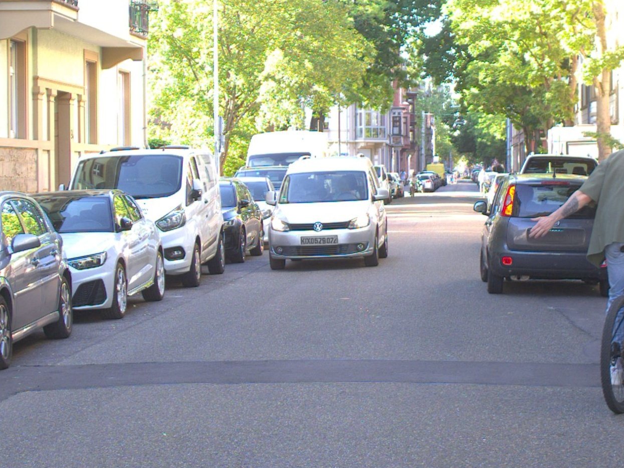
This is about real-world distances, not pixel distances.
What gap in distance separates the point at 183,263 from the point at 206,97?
4270 cm

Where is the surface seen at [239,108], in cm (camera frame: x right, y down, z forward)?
(-270, -467, 6412)

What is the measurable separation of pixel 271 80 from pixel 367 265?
112 ft

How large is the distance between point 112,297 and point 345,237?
30.9 ft

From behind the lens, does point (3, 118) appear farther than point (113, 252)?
Yes

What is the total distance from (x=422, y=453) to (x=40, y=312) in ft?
20.3

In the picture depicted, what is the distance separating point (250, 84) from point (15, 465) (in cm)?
5375

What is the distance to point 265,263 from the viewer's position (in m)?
29.1

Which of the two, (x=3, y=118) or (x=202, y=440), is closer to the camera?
(x=202, y=440)

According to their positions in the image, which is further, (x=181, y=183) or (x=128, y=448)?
(x=181, y=183)

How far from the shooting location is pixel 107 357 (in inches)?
576

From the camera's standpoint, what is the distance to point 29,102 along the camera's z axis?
32.4m

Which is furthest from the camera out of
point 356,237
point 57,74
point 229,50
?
point 229,50

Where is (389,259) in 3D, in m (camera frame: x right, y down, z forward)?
(1.25, 0.42, 28.02)

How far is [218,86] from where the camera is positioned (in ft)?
210

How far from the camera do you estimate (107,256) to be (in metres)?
18.4

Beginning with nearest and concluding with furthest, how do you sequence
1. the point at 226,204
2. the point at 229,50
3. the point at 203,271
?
the point at 203,271, the point at 226,204, the point at 229,50

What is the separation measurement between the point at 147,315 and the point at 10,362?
224 inches

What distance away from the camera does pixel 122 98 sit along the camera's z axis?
3979 centimetres

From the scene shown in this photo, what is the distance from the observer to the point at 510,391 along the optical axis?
39.0ft

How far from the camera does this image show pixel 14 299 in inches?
542

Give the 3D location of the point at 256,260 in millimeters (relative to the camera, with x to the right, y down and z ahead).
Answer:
(-965, 452, 29896)

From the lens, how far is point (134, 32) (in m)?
36.1
